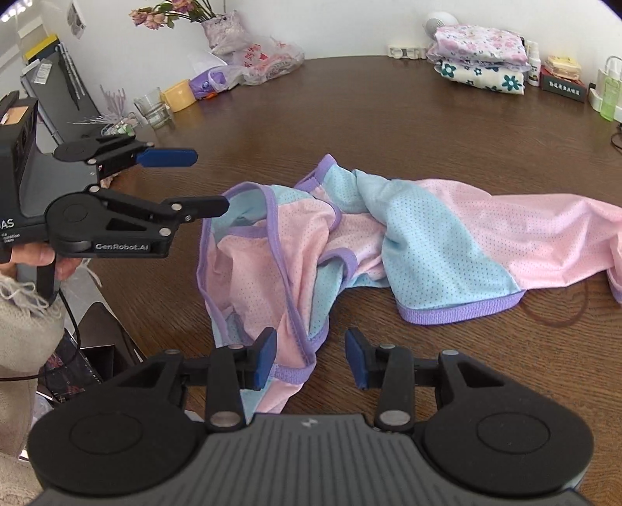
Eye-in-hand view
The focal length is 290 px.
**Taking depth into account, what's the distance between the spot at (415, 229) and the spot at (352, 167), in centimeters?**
About 14.5 centimeters, straight-line.

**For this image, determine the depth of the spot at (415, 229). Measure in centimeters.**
The spot at (415, 229) sits about 18.4 centimeters away.

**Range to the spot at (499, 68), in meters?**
Close to 0.323 meters.

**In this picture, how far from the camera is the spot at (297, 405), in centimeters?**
Roughly 16.9 centimeters from the viewpoint.

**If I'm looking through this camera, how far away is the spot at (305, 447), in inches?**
Depth: 1.9 inches.

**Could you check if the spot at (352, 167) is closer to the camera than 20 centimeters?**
No.

